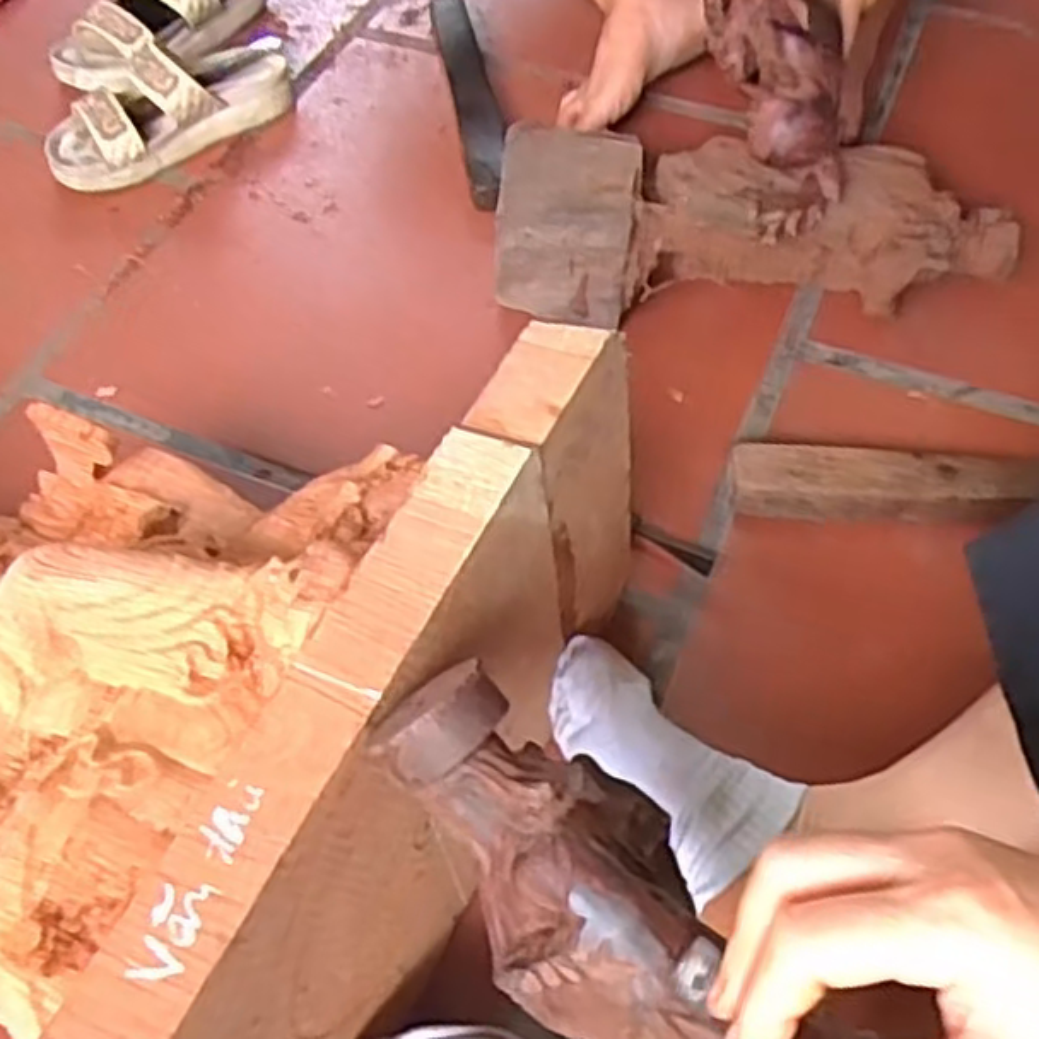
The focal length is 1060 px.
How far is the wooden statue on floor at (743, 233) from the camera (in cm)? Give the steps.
Endpoints: (496, 219), (1019, 253)
Physical span ≈ 38.9 cm
Apparent span = sqrt((1019 - 496)^2 + (253 - 219)^2) = 524 px
Distance = focal length * physical span / apparent span = 1060 * 38.9 / 524 = 78.7 cm
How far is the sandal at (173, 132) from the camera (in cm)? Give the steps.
Endpoints: (47, 162), (282, 51)
Physical span ≈ 22.2 cm
Apparent span = sqrt((282 - 47)^2 + (162 - 51)^2) = 260 px
Distance = focal length * physical span / apparent span = 1060 * 22.2 / 260 = 90.5 cm
